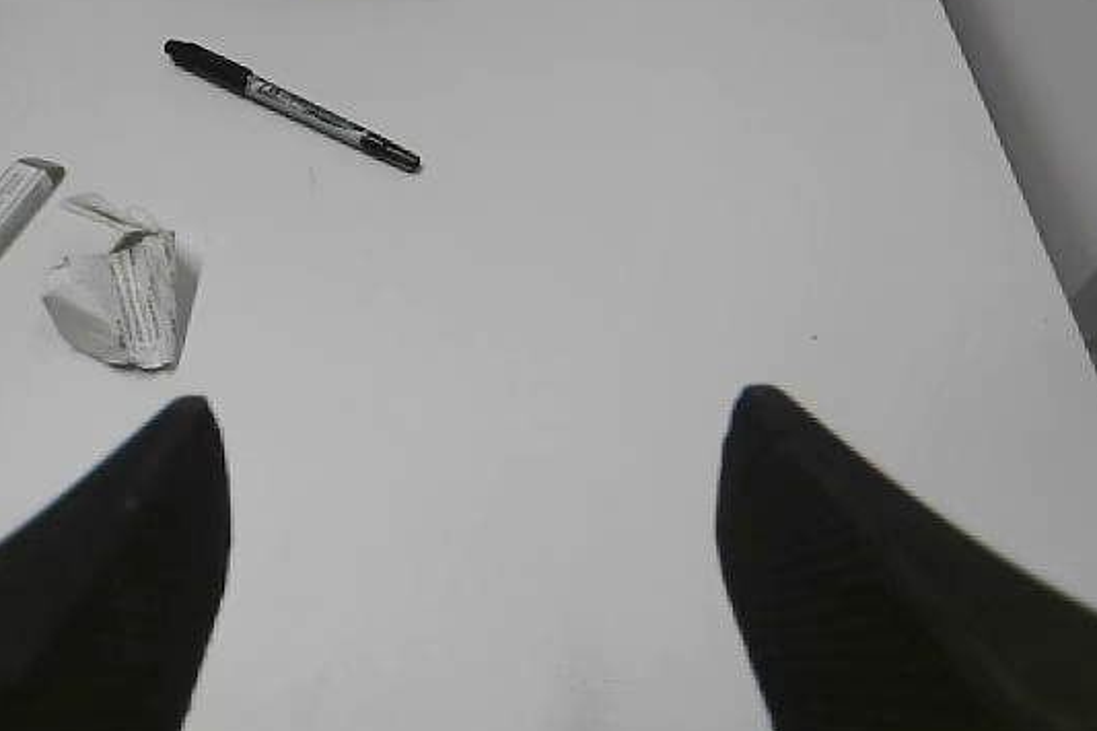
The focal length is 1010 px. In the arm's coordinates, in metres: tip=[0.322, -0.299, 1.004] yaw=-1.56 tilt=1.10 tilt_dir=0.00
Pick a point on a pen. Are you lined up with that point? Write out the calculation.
Pen: at (196, 60)
Where the gripper would land, going straight down: below the picture
Error right in the picture ~ -0.122 m
Error up in the picture ~ 0.316 m
Picture right, in the arm's axes = (cos(yaw), sin(yaw)) = (cos(-1.56), sin(-1.56)) = (0.011, -1.000)
Picture up, in the arm's axes = (-sin(yaw), cos(yaw)) = (1.000, 0.011)
Move = error right * picture right + error up * picture up = -0.122 * (0.011, -1.000) + 0.316 * (1.000, 0.011) = (0.315, 0.125) m
Goal = tip + move = (0.322, -0.299) + (0.315, 0.125) = (0.637, -0.174) m
Distance to move = sqrt(0.315**2 + 0.125**2) = 0.339 m
Lined up (within 0.02 m)? 0.339 >= 0.02, so no
